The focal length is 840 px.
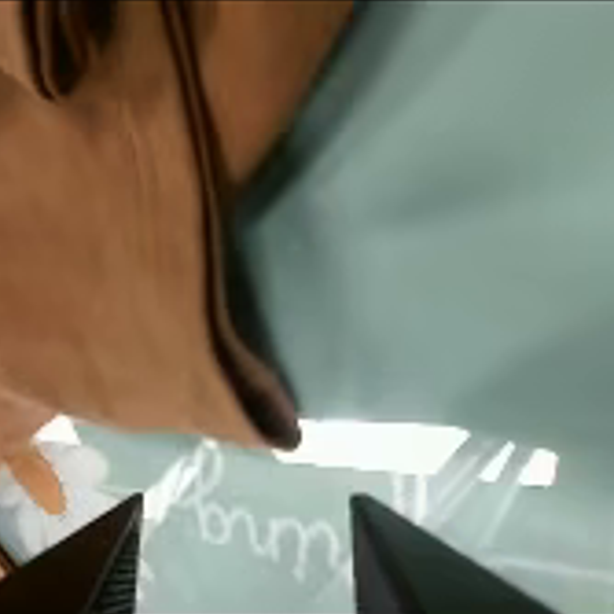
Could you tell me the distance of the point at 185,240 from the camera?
19.2 centimetres

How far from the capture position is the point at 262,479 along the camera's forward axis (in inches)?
9.07

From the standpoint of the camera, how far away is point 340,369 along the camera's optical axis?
19.1 centimetres

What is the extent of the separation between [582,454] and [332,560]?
0.295 ft

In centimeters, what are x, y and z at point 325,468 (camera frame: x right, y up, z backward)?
(0.5, -4.1, -21.1)

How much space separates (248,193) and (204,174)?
0.010 meters

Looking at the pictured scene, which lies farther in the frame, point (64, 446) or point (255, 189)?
point (64, 446)

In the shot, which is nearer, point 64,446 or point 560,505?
point 560,505

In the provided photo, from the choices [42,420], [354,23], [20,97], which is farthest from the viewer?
[42,420]

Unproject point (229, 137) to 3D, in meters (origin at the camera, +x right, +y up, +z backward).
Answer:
(-0.016, 0.035, -0.175)

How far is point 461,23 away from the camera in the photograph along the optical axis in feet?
0.448

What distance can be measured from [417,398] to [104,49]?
100 mm

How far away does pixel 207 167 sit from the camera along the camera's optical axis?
0.179 meters

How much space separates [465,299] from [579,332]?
0.022 metres

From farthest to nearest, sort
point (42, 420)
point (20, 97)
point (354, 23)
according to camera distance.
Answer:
point (42, 420) → point (20, 97) → point (354, 23)

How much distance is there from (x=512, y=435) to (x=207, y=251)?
2.99 inches

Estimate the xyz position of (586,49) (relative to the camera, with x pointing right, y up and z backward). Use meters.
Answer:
(0.040, 0.037, -0.127)

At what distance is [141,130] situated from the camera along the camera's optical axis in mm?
187

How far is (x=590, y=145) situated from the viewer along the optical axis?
0.133 metres

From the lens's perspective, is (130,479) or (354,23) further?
(130,479)

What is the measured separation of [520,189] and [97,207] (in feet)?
0.369

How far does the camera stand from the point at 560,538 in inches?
6.80

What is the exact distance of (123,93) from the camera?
0.184 meters
